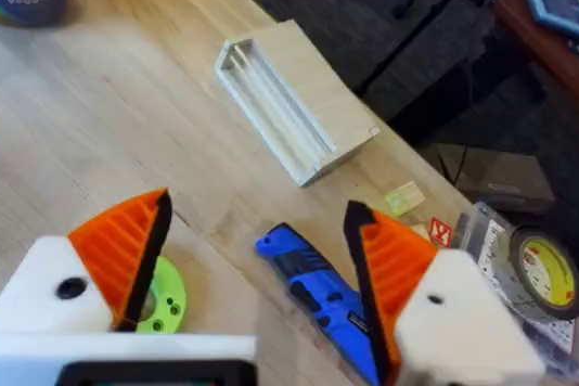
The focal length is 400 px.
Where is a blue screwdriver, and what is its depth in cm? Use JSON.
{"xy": [324, 297], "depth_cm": 38.0}
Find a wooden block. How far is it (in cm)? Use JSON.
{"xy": [294, 95], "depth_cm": 45.6}
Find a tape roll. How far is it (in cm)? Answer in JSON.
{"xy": [540, 266], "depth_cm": 49.7}
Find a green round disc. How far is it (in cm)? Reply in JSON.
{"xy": [162, 306], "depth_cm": 34.6}
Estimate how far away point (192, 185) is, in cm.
42.0
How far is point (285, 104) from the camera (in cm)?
46.8
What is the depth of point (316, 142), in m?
0.454
